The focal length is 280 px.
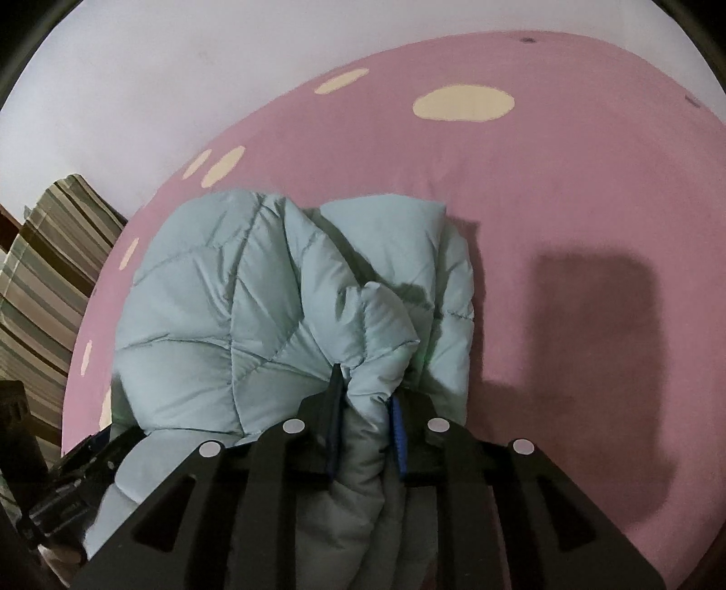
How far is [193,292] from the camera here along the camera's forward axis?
116 millimetres

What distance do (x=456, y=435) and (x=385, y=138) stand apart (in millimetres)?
255

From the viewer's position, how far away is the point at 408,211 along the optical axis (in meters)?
0.13

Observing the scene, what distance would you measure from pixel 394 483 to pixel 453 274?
9.3 cm

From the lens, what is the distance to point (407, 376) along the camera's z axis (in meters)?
0.11

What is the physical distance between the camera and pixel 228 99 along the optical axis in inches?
18.98

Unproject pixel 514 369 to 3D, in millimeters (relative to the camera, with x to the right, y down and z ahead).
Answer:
(69, 30, 113)

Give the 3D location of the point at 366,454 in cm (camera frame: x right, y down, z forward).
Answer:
(0.0, 4.9, 8.1)

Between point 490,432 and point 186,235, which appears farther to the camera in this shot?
point 186,235

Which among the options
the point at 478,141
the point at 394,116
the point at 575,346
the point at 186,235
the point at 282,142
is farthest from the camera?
the point at 282,142

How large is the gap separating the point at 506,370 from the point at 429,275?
0.186ft

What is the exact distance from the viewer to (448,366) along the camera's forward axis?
10.8 centimetres

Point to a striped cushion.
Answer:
(49, 272)

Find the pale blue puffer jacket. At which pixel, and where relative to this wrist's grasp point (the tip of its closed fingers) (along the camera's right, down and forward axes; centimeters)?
(254, 309), offset (-4.8, -3.4, -1.7)

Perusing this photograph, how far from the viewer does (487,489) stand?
50mm

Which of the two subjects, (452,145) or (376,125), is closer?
(452,145)

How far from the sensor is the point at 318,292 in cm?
10.9

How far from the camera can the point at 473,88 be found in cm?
22.7

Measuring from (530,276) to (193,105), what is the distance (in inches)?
31.74
